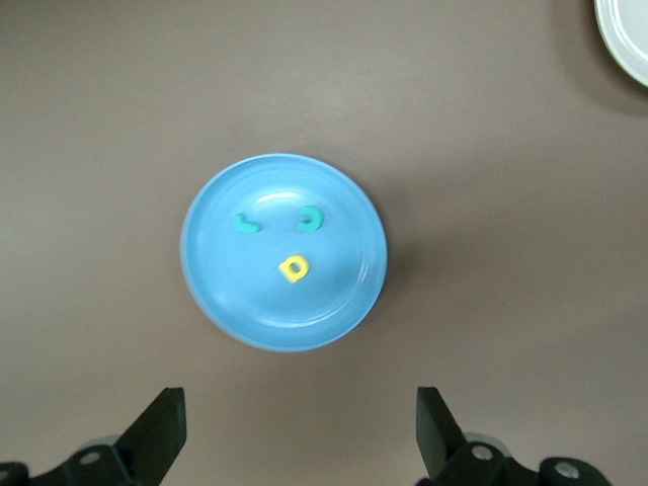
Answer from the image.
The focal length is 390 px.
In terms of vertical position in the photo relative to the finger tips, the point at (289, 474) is further down.
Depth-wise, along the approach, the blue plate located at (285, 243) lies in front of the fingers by 9.1 inches.
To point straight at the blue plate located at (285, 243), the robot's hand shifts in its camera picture up.
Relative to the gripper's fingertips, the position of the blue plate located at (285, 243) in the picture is higher.
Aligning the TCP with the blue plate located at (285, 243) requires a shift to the left.
